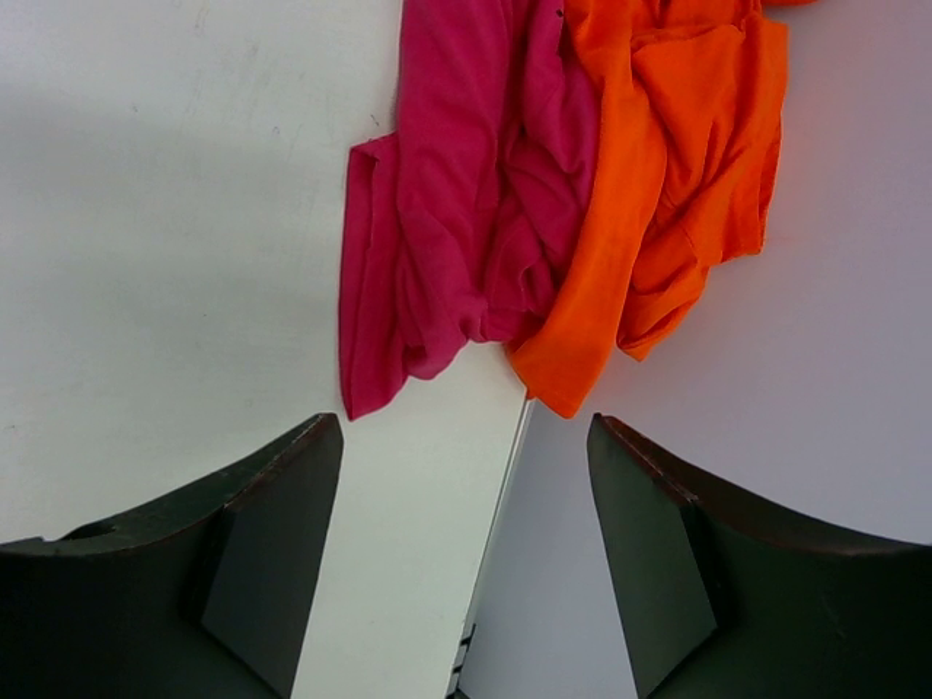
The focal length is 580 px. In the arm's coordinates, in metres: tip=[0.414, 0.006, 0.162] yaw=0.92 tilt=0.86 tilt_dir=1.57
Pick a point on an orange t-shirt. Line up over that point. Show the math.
Orange t-shirt: pixel (688, 73)
Spot straight below the gripper: (223, 299)
Offset right in the image ≈ 0.247 m
Offset up in the image ≈ 0.099 m
Image right, in the arm's axes = (cos(yaw), sin(yaw)) = (cos(0.92), sin(0.92)) = (0.606, 0.796)
Image up, in the arm's axes = (-sin(yaw), cos(yaw)) = (-0.796, 0.606)
Move = offset right · image right + offset up · image up = 0.247 · (0.606, 0.796) + 0.099 · (-0.796, 0.606) = (0.071, 0.257) m
New position = tip + move = (0.414, 0.006) + (0.071, 0.257) = (0.485, 0.263) m
Length of the move = √(0.071² + 0.257²) = 0.267 m
Lined up already (within 0.02 m)? 0.267 ≥ 0.02, so no
